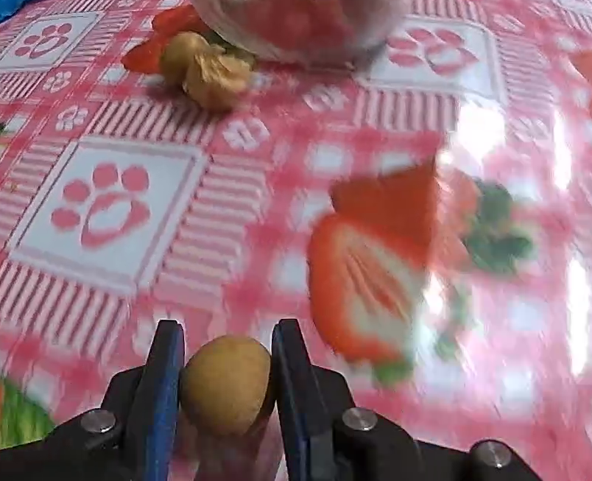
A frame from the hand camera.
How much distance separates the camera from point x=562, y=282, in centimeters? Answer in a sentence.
Its depth is about 14.3 centimeters.
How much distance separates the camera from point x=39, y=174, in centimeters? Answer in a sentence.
Its depth is about 19.0 centimeters.
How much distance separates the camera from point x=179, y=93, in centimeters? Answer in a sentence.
Its depth is about 21.0 centimeters.
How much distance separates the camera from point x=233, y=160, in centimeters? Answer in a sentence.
Its depth is about 18.3 centimeters.
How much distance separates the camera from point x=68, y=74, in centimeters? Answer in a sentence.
Its depth is about 23.0 centimeters.
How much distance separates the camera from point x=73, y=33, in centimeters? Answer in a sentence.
Its depth is about 26.0 centimeters.
